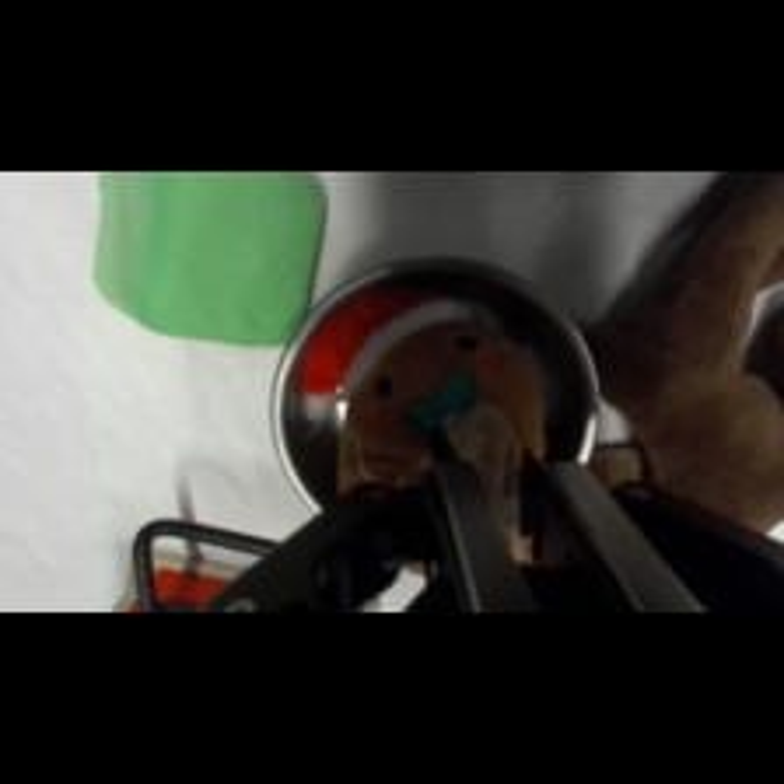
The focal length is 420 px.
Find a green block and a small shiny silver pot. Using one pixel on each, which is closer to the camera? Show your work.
Green block: pixel (225, 257), depth ≈ 16.4 cm
Small shiny silver pot: pixel (309, 456), depth ≈ 18.4 cm
Depths: 16.4 < 18.4
Closer to the camera: green block
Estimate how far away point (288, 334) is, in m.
0.194
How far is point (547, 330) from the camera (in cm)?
16.5
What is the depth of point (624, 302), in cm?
20.2
